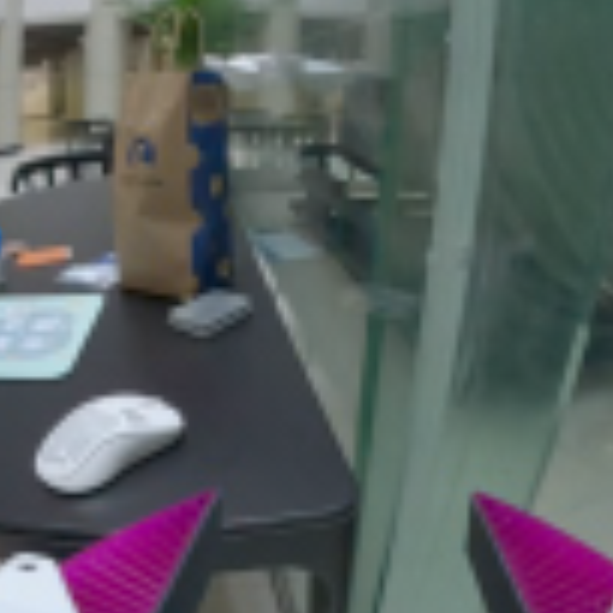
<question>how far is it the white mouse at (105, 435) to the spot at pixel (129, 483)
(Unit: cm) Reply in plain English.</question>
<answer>From the white mouse at (105, 435) to the spot at pixel (129, 483) it is 3.9 centimetres.</answer>
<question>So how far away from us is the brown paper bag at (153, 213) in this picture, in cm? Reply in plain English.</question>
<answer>The z-distance from the camera to the brown paper bag at (153, 213) is 63.4 centimetres.</answer>
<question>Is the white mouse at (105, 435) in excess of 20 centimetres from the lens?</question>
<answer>Yes.</answer>
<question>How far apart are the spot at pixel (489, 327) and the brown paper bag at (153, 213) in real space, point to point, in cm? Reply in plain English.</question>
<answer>A string stretched from the spot at pixel (489, 327) to the brown paper bag at (153, 213) would measure 45.6 centimetres.</answer>
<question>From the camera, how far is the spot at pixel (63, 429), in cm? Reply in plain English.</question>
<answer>The z-distance from the camera to the spot at pixel (63, 429) is 36.8 centimetres.</answer>
